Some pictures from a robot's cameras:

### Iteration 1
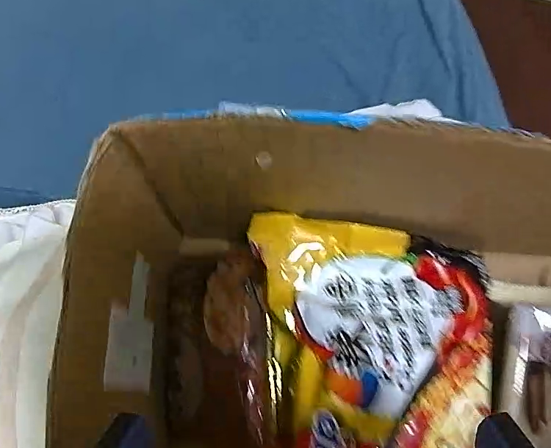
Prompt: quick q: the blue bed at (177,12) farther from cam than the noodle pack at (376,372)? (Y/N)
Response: Y.

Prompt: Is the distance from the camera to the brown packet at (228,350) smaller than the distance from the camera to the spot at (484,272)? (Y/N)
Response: Y.

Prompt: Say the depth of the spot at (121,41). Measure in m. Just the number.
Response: 0.719

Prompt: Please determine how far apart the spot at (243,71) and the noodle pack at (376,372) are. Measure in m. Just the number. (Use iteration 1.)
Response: 0.603

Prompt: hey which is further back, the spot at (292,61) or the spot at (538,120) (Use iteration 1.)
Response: spot at (538,120)


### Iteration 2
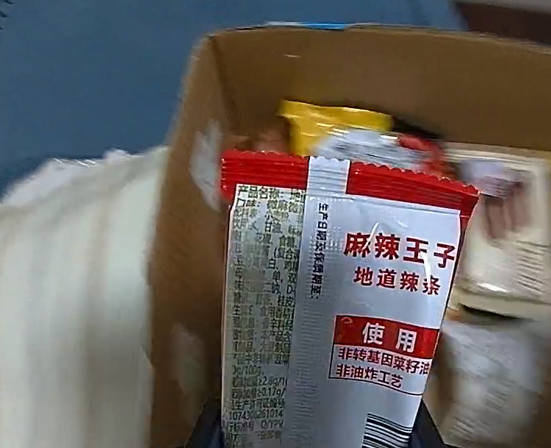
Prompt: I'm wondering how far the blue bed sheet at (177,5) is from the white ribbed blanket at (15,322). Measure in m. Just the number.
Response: 0.861

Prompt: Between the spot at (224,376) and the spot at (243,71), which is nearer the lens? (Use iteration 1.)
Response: spot at (224,376)

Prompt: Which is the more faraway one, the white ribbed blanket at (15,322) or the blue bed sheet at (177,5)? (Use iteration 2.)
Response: blue bed sheet

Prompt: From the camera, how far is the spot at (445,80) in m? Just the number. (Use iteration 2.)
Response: 0.268

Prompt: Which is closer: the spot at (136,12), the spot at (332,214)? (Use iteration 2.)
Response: spot at (332,214)

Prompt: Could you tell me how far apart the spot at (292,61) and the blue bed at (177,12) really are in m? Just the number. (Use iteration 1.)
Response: 0.247

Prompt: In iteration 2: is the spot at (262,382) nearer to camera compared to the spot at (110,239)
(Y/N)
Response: Y.

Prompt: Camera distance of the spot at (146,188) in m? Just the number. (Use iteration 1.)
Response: 0.166

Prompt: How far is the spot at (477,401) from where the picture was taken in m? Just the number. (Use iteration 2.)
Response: 0.220

